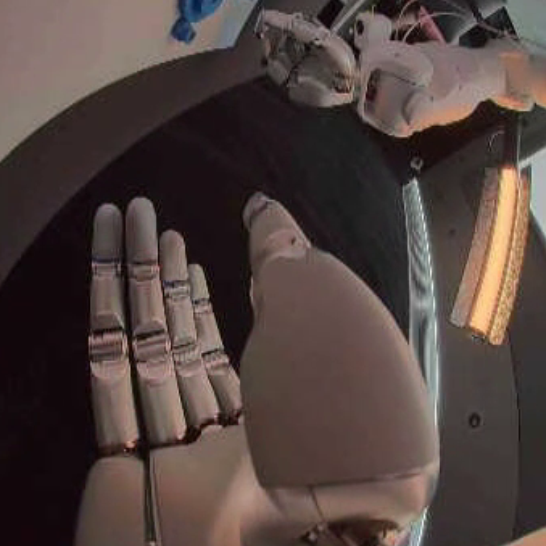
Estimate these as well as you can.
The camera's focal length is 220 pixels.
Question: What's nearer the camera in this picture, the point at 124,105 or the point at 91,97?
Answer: The point at 91,97.

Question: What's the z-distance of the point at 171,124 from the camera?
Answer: About 0.329 m.

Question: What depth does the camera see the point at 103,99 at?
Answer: About 0.154 m.

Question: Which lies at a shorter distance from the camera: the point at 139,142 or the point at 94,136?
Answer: The point at 94,136.

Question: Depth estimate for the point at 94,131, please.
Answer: About 0.171 m.

